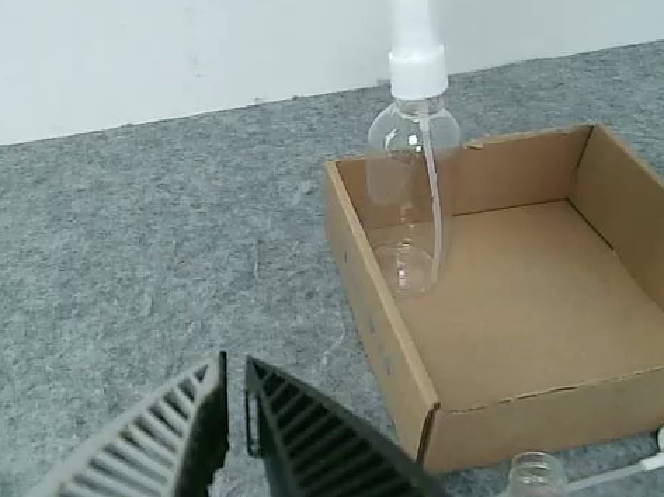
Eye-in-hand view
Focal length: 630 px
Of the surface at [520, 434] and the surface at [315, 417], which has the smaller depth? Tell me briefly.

The closer one is the surface at [315, 417].

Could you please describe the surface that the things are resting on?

They are resting on a grey, felt-like surface in front of a white wall or panel.

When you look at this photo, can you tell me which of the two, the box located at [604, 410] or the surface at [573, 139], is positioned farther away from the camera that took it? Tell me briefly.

Looks like the surface at [573, 139].

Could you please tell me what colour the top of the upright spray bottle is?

The top of the upright spray bottle is white.

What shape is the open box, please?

The open box is rectangular with low sides.

